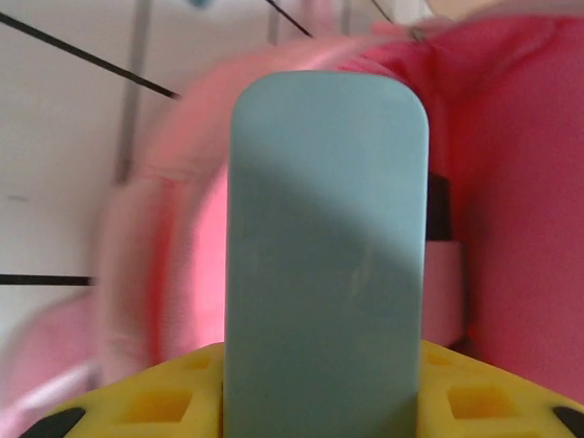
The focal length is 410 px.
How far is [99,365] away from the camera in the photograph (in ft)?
0.61

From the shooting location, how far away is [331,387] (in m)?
0.07

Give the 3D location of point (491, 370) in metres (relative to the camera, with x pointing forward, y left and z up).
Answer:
(0.076, -0.037, -0.028)

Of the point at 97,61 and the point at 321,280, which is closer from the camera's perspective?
the point at 321,280

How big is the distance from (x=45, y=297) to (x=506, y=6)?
0.980 feet

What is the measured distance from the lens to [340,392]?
0.07 meters

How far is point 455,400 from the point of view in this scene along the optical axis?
0.07 m

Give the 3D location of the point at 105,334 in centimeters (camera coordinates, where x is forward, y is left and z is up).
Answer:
(18.7, 8.3, -5.2)

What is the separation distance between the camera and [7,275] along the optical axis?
160 millimetres

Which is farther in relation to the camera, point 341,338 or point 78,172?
point 78,172

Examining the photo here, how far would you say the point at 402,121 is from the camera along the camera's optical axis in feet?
0.22

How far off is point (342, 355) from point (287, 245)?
0.02 meters

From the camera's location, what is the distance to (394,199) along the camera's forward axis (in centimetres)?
6.7

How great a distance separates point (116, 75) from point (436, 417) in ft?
0.65

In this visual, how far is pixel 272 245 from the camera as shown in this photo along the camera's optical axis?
6.7 centimetres

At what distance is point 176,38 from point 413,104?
197mm

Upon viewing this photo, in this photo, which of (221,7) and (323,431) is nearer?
(323,431)
